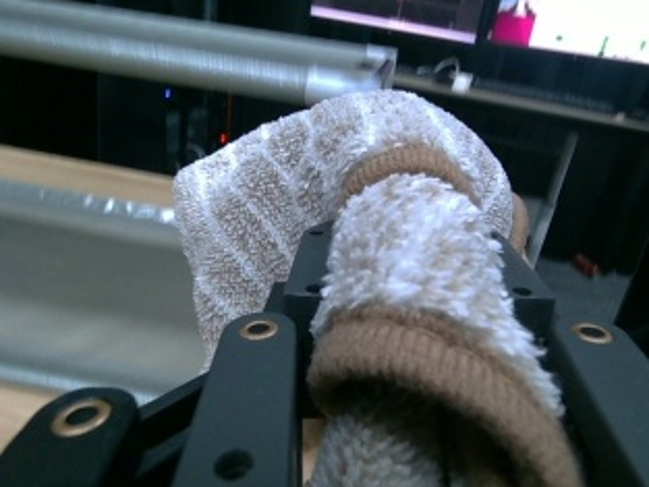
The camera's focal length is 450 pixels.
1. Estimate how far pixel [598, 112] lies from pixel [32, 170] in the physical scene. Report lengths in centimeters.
Approx. 126.1 cm.
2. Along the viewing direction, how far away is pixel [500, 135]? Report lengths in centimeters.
Approx. 171.8 cm.
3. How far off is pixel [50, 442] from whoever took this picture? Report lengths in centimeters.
Approx. 5.6 cm.
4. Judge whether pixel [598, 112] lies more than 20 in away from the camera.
Yes.
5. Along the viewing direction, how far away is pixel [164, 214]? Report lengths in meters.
Approx. 0.518 m.
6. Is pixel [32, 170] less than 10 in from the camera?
No.
